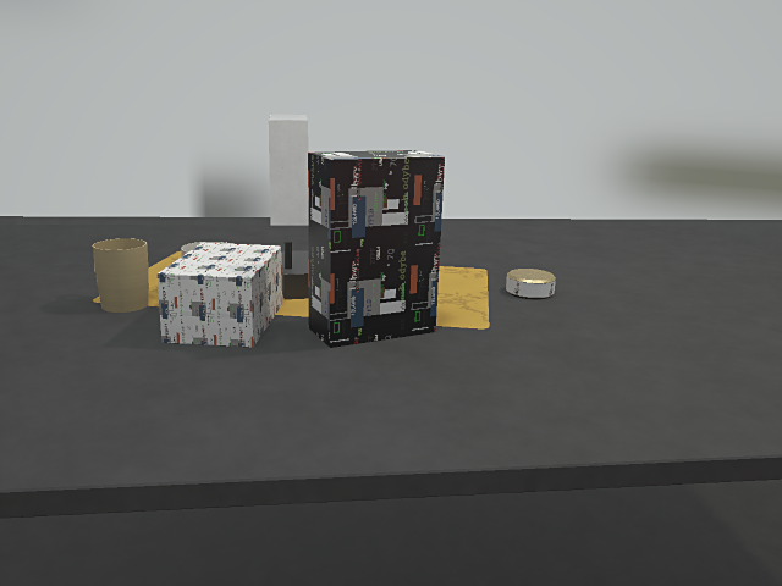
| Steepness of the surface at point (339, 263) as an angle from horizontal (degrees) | 90 degrees |
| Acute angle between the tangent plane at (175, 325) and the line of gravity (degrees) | 0 degrees |
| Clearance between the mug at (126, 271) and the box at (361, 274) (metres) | 0.274 m |
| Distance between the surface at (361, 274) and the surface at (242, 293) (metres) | 0.161 m |
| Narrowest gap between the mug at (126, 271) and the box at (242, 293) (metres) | 0.077 m |
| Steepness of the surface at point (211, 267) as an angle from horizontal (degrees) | 0 degrees |
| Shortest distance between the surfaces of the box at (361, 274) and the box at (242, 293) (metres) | 0.062 m |
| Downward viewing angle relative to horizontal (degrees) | 17 degrees |
